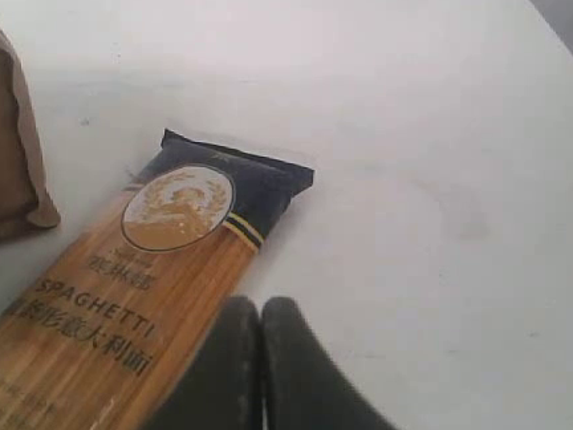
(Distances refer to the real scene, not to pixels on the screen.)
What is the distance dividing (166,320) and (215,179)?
0.318 ft

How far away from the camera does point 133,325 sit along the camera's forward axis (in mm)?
288

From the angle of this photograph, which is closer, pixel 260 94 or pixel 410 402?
pixel 410 402

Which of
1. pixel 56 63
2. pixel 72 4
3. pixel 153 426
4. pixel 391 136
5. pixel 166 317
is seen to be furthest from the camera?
pixel 72 4

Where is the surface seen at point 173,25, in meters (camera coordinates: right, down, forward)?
(-0.102, -0.171, 0.577)

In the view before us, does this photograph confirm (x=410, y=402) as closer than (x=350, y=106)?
Yes

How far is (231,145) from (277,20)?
204mm

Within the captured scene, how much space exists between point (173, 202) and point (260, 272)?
60mm

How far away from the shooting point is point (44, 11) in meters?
0.586

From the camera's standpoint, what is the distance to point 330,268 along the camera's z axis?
0.358 m

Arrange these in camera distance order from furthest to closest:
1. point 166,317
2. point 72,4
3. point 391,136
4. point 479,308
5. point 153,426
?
point 72,4 > point 391,136 > point 479,308 > point 166,317 > point 153,426

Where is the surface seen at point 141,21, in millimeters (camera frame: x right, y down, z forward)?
(-132, -175, 578)

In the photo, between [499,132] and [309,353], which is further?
[499,132]

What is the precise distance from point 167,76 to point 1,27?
174mm

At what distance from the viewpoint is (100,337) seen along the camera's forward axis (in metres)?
0.281

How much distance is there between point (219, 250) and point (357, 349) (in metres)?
0.082

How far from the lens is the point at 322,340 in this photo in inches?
12.66

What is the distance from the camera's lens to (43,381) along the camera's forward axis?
0.263m

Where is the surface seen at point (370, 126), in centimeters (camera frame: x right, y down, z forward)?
(6.0, -6.3, 46.7)

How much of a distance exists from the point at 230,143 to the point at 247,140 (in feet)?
0.043

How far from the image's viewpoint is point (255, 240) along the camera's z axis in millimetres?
347

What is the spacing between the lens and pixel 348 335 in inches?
12.79

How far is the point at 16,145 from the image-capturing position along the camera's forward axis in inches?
12.73
